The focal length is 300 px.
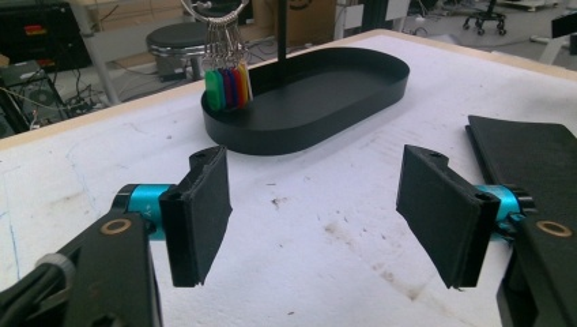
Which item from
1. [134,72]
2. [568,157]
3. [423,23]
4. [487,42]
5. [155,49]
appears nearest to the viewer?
[568,157]

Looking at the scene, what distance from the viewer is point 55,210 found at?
241 mm

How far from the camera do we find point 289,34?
8.174ft

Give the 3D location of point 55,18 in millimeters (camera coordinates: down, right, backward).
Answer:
(-999, -1610, -2020)

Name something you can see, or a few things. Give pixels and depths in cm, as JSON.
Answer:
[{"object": "case", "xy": [538, 149], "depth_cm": 26.7}]

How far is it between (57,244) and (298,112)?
264 millimetres

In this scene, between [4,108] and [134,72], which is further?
[134,72]

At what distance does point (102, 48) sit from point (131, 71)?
0.66 meters

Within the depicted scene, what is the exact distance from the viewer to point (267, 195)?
25.2 centimetres

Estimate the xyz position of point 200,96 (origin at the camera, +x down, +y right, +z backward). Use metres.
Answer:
(-0.093, -0.121, -0.407)

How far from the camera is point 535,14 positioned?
3238mm

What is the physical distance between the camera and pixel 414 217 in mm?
98

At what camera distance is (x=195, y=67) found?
3.921 feet

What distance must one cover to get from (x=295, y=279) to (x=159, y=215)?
0.434ft

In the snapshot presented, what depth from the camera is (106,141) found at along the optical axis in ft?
1.05

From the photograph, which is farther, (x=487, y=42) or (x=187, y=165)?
(x=487, y=42)

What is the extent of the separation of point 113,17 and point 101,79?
329 millimetres

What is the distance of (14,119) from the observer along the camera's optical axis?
3.766 feet
